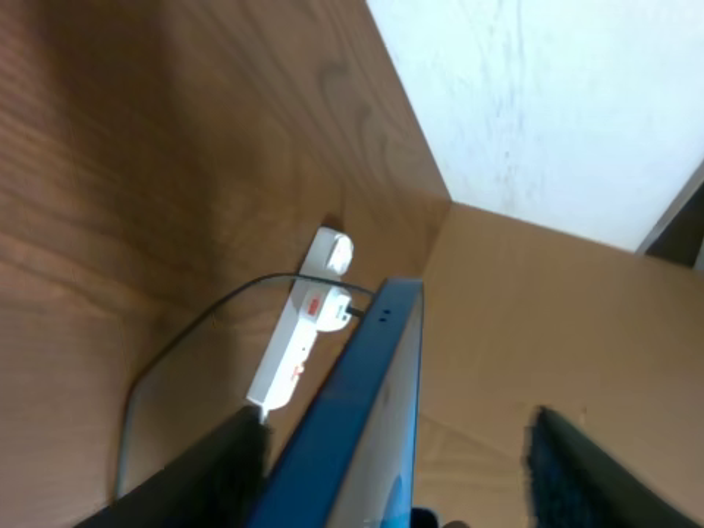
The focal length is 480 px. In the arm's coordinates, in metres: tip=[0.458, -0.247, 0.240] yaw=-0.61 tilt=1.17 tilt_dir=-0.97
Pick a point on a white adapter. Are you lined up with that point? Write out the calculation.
White adapter: at (316, 314)
Where the gripper would land if lowered straight down: left of the picture
Offset right in the picture ≈ 0.208 m
Offset up in the picture ≈ -0.292 m
Picture right, in the arm's axes = (cos(yaw), sin(yaw)) = (cos(-0.61), sin(-0.61)) = (0.820, -0.573)
Picture up, in the arm's axes = (-sin(yaw), cos(yaw)) = (0.573, 0.820)
Move = offset right * picture right + offset up * picture up = 0.208 * (0.820, -0.573) + (-0.292) * (0.573, 0.820) = (0.003, -0.359) m
Target = tip + move = (0.458, -0.247) + (0.003, -0.359) = (0.461, -0.606) m
Length of the move = sqrt(0.003^2 + (-0.359)^2) = 0.359 m
Lined up (within 0.02 m)? 0.359 >= 0.02, so no
